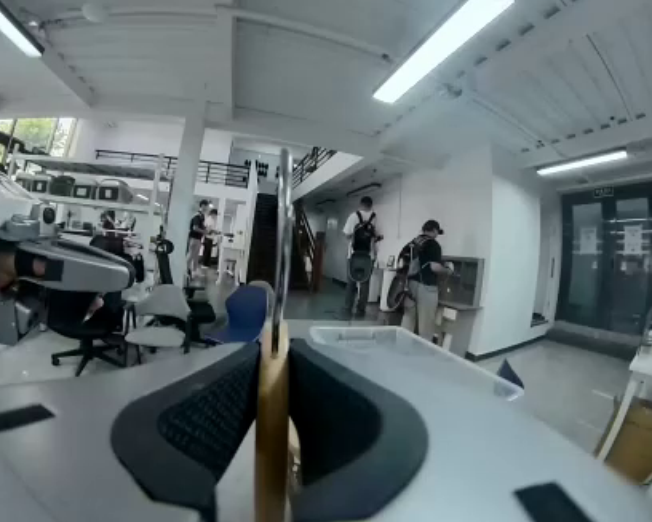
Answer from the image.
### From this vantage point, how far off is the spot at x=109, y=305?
1.50 m.

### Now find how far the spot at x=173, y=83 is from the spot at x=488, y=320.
4.84 m.

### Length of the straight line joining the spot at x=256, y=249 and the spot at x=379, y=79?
3.93 m.

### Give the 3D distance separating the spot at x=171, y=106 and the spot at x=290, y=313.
3.24 m.

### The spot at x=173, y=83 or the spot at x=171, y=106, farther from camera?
The spot at x=171, y=106.

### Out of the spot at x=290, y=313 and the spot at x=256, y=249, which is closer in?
The spot at x=290, y=313.

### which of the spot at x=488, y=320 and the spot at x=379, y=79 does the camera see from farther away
The spot at x=488, y=320.

